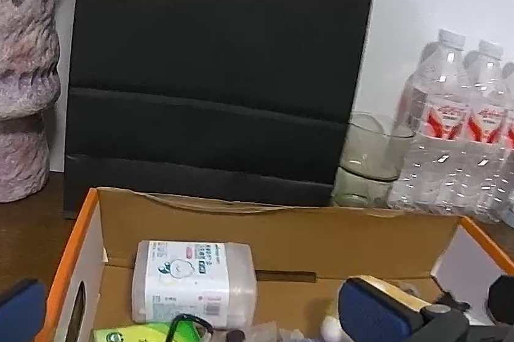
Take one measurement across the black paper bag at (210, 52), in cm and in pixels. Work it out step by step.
Physical span ≈ 24.7 cm
Opposite edges: (72, 36), (358, 71)
Apparent span = sqrt((358 - 72)^2 + (71 - 36)^2) = 288 px
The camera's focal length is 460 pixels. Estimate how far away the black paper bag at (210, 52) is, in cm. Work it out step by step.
Depth = focal length * physical span / apparent span = 460 * 24.7 / 288 = 39.5 cm
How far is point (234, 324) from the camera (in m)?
0.303
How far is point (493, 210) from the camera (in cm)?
53.2
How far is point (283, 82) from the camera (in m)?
0.386
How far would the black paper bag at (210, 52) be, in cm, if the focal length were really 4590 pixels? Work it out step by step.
Depth = focal length * physical span / apparent span = 4590 * 24.7 / 288 = 393.7 cm
